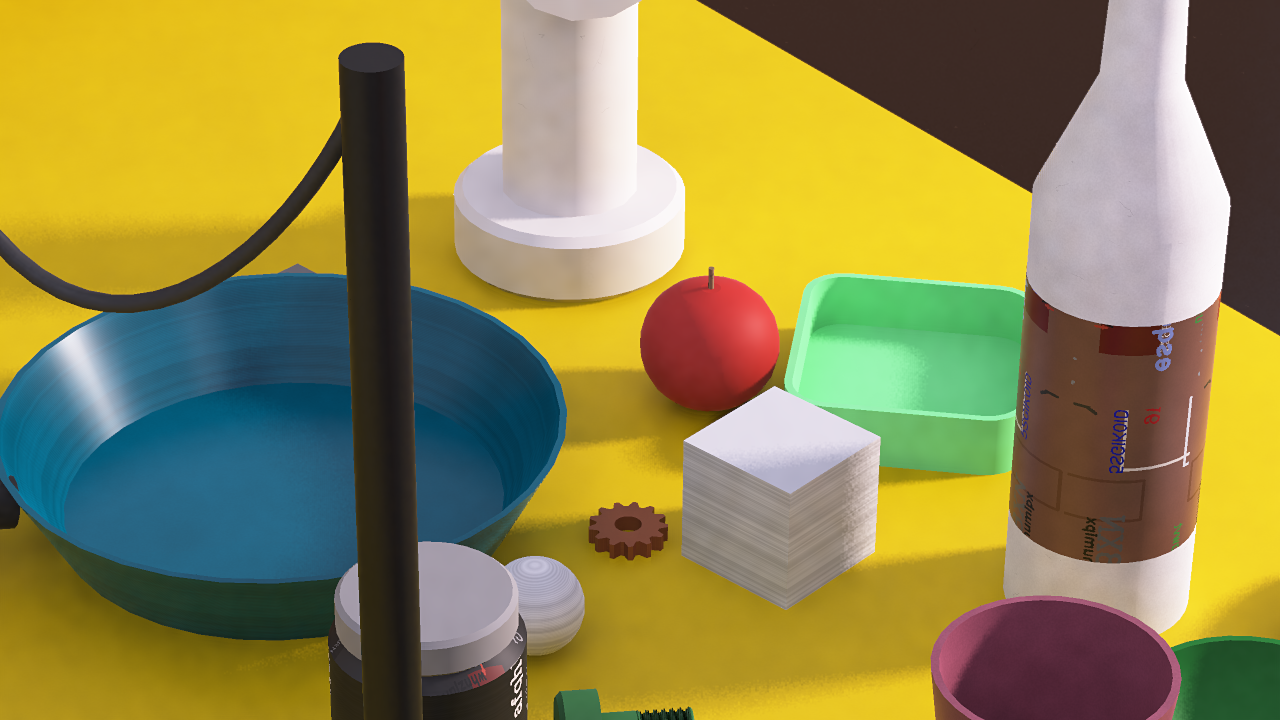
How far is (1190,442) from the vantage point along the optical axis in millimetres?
1446

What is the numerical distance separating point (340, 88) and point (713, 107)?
2.599ft

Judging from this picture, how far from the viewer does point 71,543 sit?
1.459m

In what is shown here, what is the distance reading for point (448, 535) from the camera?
153.7cm

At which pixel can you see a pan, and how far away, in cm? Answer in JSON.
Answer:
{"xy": [260, 448], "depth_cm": 159.3}

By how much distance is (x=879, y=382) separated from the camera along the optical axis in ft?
5.396

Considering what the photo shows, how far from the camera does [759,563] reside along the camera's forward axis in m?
1.501

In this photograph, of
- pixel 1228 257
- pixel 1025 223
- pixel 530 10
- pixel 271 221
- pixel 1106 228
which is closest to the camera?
pixel 271 221

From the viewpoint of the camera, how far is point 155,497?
156.0 centimetres

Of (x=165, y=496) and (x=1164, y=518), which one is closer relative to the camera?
(x=1164, y=518)

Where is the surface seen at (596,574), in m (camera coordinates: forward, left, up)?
(1.521, 0.018, -0.089)

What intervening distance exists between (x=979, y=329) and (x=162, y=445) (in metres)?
0.375

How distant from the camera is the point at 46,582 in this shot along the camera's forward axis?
59.57 inches

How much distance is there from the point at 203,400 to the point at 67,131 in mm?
274

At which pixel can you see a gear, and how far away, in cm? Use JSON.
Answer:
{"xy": [621, 541], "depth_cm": 153.0}

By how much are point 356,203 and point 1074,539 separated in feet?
1.483

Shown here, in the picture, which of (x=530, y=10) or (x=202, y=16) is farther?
(x=202, y=16)

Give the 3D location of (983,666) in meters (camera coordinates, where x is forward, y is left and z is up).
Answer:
(1.328, -0.124, -0.111)

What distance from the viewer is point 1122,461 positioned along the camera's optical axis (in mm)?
1436
